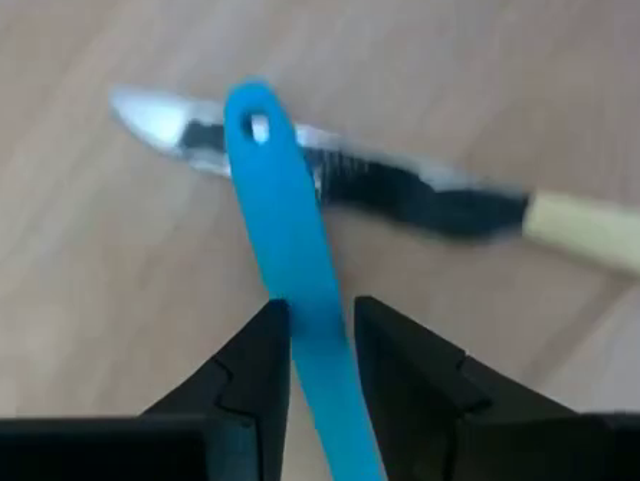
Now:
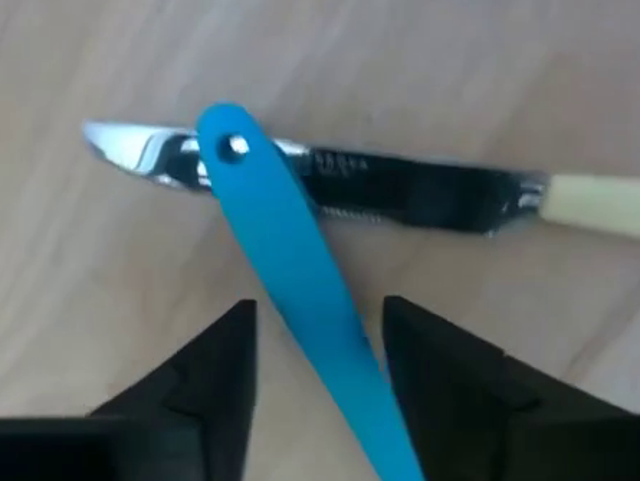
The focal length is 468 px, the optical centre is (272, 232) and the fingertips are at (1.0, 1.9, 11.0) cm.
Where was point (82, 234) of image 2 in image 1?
[72, 198]
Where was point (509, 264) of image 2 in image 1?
[485, 270]
